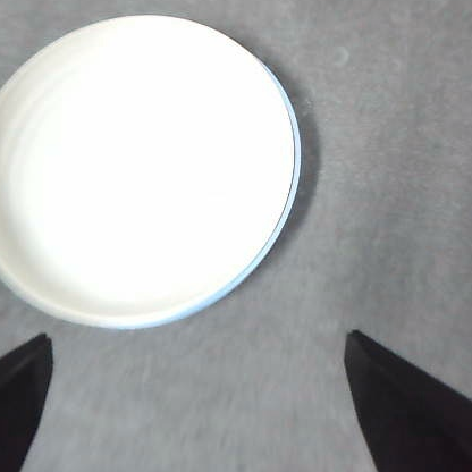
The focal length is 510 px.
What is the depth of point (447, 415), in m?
0.083
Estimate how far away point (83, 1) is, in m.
0.407
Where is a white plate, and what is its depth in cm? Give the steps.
Pixel: (133, 173)
Opposite edges: (14, 292), (251, 54)
Size in the image = sqrt((251 - 14)^2 + (292 - 54)^2) = 336 px
Physical size ≈ 21.1 cm
Distance = focal length * physical size / size in the image = 510 * 21.1 / 336 = 32.0 cm
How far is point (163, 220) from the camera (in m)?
0.330
